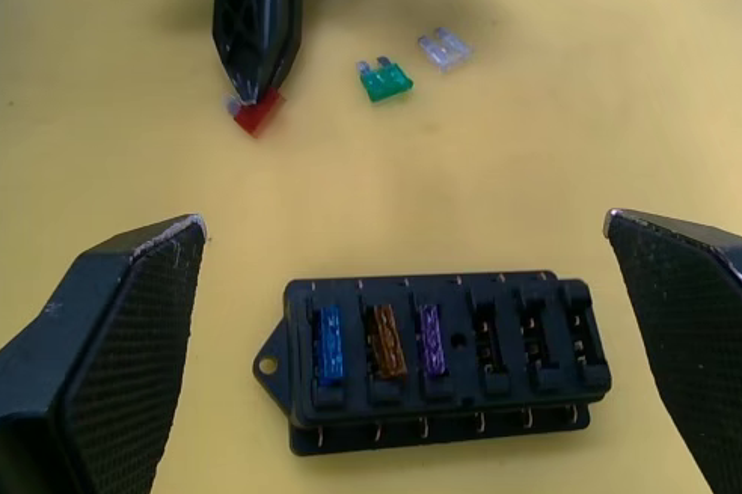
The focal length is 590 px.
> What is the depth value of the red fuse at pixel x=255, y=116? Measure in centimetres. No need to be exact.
21 cm
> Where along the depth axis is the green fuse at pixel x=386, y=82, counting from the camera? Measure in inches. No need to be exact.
9 in
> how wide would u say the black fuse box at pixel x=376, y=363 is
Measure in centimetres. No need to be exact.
5 cm
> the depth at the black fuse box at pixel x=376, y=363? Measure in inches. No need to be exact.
6 in
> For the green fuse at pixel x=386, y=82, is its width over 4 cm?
No
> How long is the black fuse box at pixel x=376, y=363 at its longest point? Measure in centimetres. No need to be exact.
10 cm
